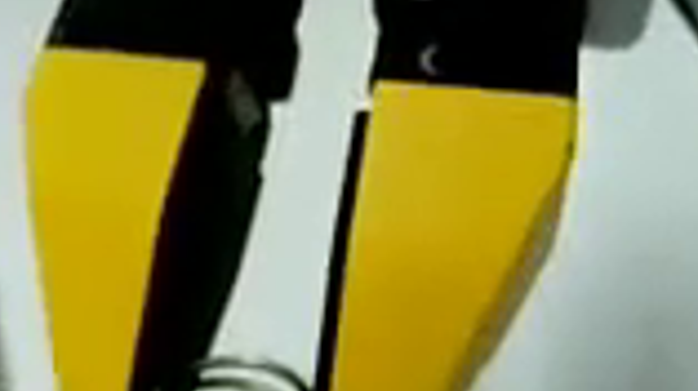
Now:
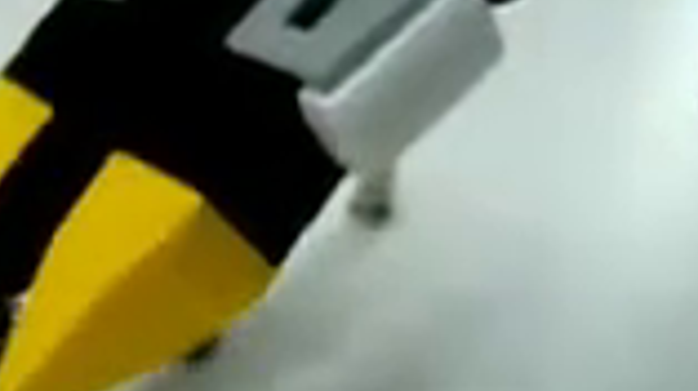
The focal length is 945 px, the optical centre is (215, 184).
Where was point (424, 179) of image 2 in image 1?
hidden
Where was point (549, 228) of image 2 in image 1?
hidden
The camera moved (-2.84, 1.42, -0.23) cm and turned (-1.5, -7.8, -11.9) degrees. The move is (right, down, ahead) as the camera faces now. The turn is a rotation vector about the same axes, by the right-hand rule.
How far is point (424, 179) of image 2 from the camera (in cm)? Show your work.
In image 1: hidden, so can't triangulate
Depth by eye ≈ 37.2 cm
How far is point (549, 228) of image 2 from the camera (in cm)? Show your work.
In image 1: hidden, so can't triangulate
Depth by eye ≈ 33.8 cm
